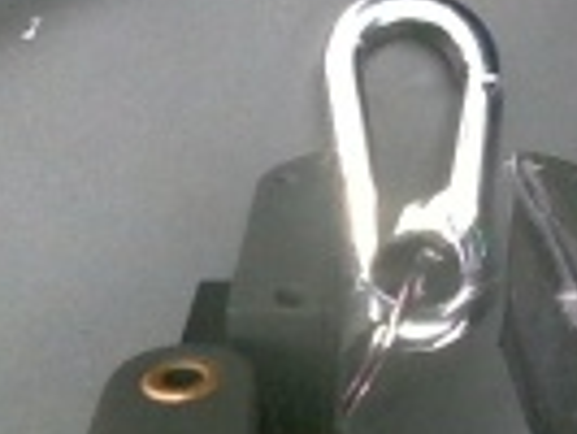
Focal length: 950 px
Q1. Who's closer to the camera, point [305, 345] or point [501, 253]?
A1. point [305, 345]

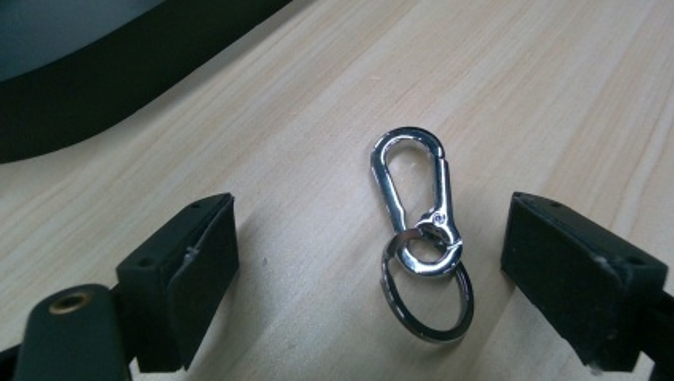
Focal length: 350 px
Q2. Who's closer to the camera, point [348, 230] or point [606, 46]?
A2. point [348, 230]

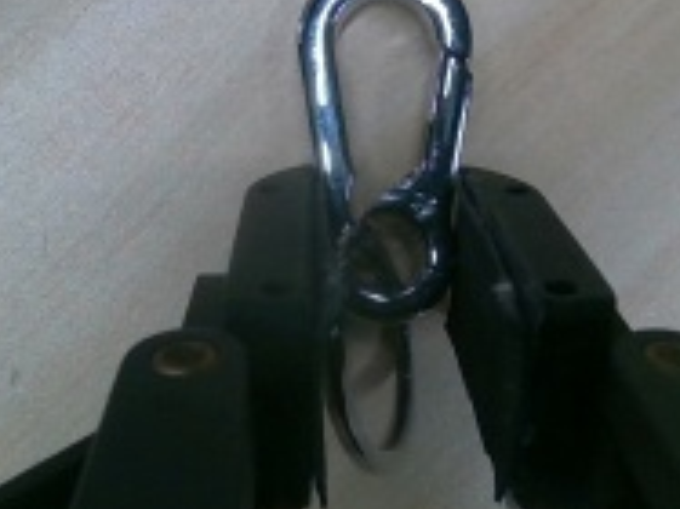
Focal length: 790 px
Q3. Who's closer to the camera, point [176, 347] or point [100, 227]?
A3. point [176, 347]

